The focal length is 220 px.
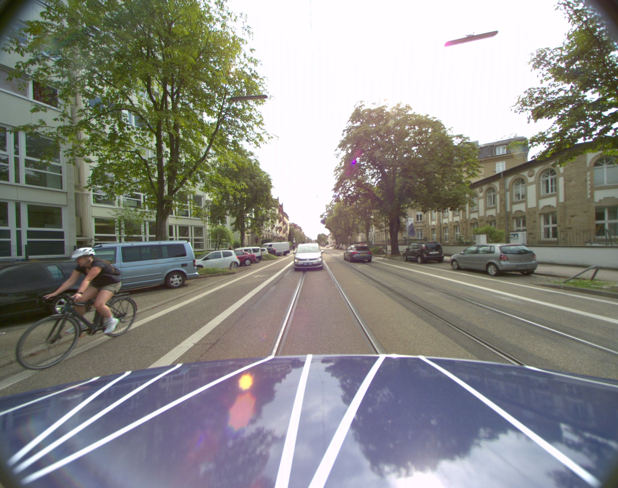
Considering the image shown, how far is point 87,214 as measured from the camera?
15.9 meters

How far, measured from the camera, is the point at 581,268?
10323 millimetres

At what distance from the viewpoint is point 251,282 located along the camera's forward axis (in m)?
10.5

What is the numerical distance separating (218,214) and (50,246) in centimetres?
1298

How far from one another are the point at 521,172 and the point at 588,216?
610cm

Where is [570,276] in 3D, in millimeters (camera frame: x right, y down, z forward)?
(10666, 1248, 8907)

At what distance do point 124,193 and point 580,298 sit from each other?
20.5 m

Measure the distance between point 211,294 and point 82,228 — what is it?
1599cm

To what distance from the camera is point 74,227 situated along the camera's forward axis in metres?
12.6

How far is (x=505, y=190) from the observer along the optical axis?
21.1 metres

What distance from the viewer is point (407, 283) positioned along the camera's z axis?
8.75 metres

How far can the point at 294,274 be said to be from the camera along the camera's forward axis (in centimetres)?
1269

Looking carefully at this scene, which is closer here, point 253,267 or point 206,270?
point 206,270

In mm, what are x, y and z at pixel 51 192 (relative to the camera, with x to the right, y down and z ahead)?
(-14136, -2962, 11869)

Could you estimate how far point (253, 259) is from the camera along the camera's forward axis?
18.7m

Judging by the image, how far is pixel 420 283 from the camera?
8.71 meters

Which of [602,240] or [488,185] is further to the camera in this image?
[488,185]

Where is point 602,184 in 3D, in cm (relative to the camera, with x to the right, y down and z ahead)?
(2044, -432, 1516)

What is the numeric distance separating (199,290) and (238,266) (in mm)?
6943

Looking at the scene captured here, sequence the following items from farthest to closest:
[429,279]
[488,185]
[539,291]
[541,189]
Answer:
1. [488,185]
2. [541,189]
3. [429,279]
4. [539,291]

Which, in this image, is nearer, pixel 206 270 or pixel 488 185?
pixel 206 270

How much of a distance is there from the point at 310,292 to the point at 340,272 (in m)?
5.20

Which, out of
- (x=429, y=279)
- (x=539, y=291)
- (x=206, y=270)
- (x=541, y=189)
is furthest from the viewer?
(x=541, y=189)
